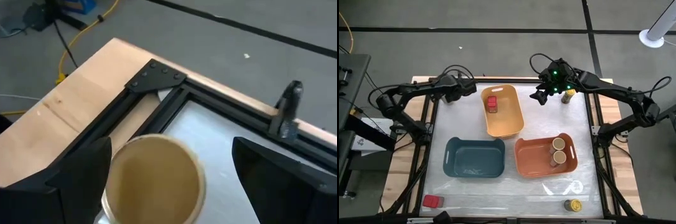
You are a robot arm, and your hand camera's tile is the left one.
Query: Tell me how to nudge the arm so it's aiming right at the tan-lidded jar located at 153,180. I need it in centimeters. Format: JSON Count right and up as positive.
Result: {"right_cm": -1.2, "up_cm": -2.3}
